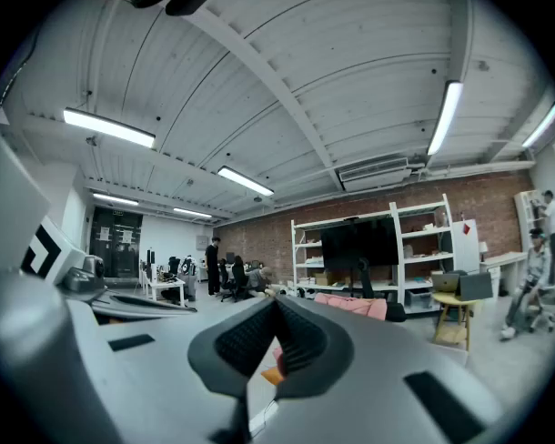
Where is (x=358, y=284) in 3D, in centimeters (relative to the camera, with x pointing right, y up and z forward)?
(148.3, -114.0, 217.9)

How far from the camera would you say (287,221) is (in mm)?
3755

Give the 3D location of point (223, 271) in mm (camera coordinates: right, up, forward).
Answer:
(-1420, -1294, 3335)

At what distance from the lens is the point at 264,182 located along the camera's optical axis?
3.044 metres

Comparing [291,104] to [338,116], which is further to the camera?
[338,116]

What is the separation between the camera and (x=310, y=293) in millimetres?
2663

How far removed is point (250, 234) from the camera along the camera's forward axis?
4439 millimetres

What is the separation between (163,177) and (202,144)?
150.9 cm

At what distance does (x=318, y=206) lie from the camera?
3.307 m

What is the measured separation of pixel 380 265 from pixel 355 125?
2.008m

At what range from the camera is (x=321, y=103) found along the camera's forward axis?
122.7 cm

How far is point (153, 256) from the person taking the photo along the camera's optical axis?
6.705 ft

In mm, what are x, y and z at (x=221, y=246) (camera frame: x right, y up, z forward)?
(-2244, -960, 5231)

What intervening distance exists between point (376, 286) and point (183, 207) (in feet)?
16.497

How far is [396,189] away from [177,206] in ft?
18.177

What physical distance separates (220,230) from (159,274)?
3.750 metres

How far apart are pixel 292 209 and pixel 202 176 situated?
2.336 meters

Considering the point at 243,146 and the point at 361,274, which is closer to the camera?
the point at 361,274

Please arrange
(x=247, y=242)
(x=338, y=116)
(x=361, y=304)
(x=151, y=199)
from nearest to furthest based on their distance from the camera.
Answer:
(x=361, y=304)
(x=338, y=116)
(x=151, y=199)
(x=247, y=242)

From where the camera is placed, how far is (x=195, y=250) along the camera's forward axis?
4928mm

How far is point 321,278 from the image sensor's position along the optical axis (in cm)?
238.8

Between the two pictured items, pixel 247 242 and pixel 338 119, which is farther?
pixel 247 242

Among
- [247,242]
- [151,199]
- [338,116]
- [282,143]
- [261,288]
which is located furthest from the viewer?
[247,242]
